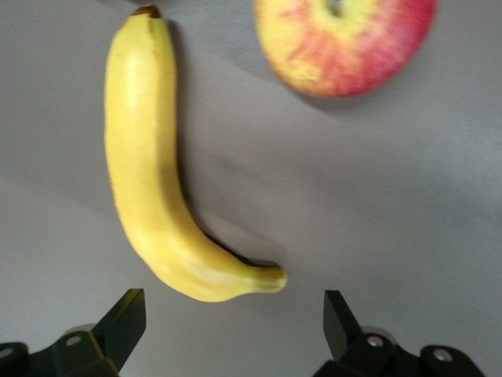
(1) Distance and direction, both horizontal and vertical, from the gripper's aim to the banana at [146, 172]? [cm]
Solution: Left by 5.3 centimeters and up by 7.2 centimeters.
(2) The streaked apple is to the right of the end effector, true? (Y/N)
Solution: Y.
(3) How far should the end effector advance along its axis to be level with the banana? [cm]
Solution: 2.0 centimeters.
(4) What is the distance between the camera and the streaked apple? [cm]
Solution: 11.5 centimeters.
